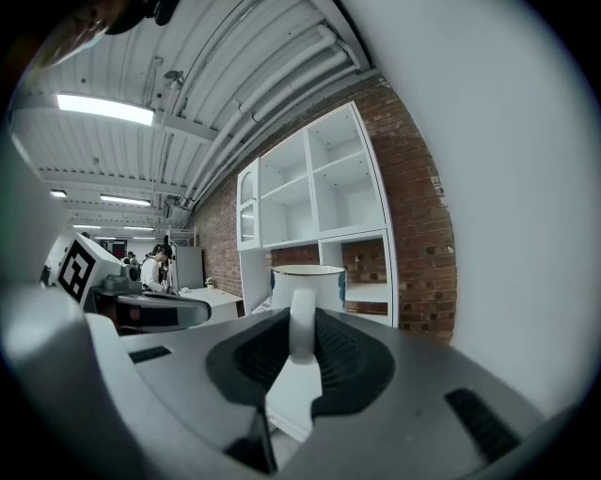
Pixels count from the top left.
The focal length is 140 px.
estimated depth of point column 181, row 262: 226.0 centimeters
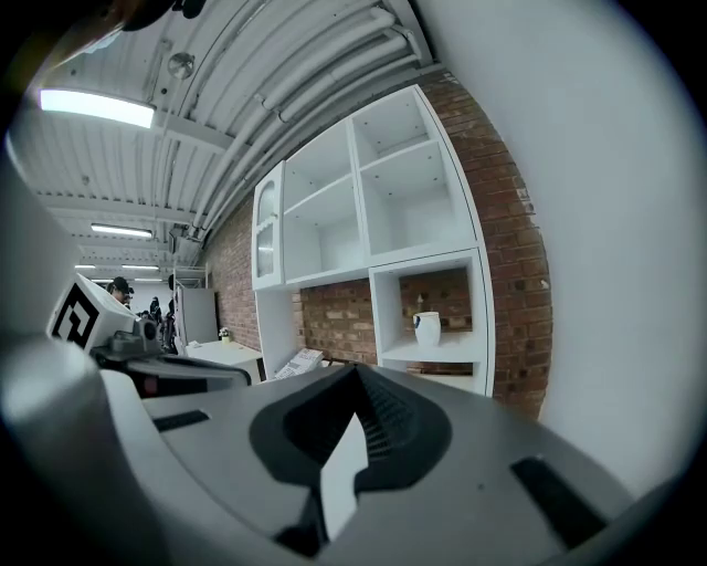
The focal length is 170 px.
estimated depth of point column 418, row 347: 46.4 centimeters
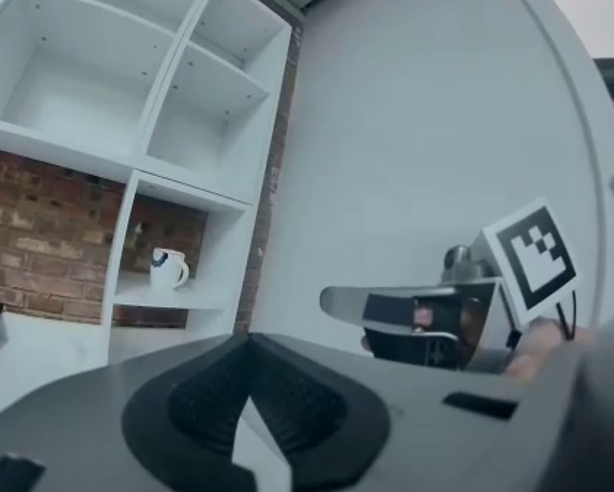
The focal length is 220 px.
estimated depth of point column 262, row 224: 94.9 centimeters
